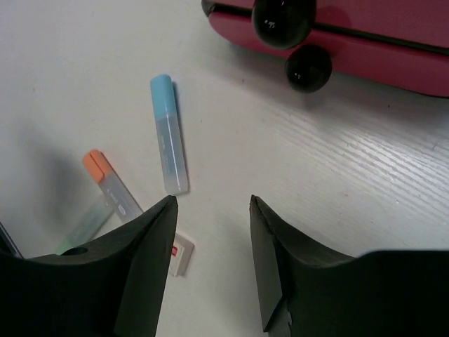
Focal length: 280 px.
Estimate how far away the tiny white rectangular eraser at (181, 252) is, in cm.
24.4
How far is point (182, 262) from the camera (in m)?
0.24
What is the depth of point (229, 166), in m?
0.24
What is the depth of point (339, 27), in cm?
14.2
